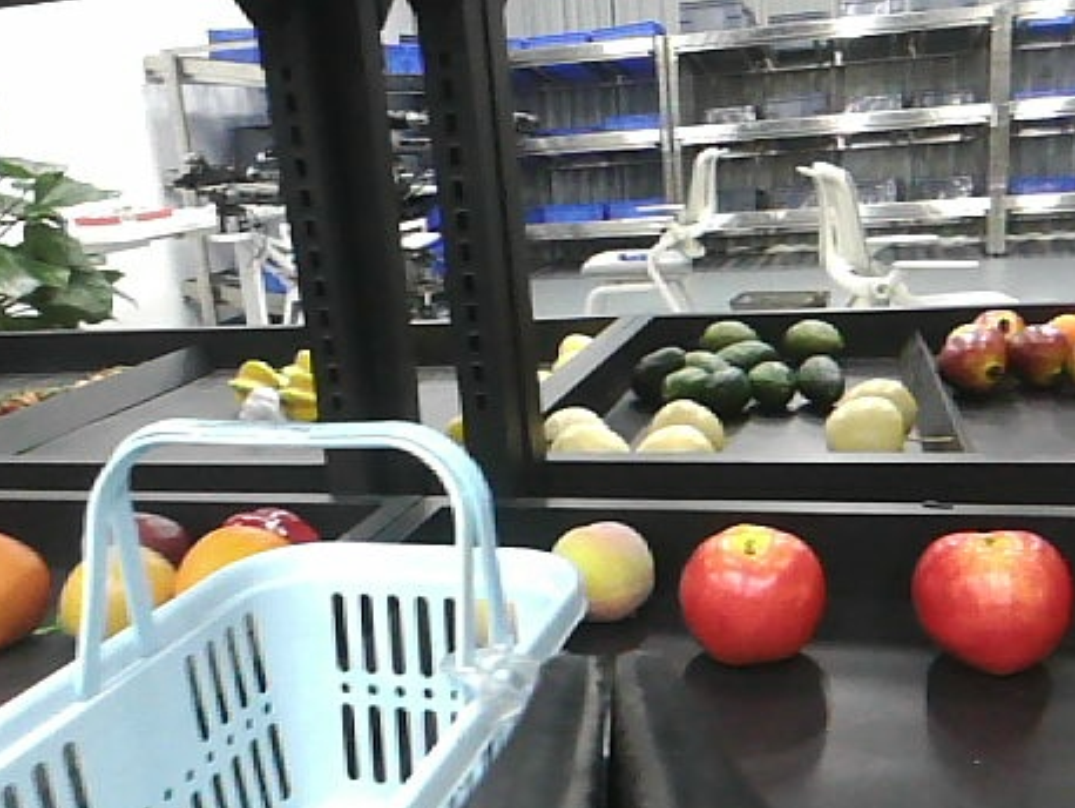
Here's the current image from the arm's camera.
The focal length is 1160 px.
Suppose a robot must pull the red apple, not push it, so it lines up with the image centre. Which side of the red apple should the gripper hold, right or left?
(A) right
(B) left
B
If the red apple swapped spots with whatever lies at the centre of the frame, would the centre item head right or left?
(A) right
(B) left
A
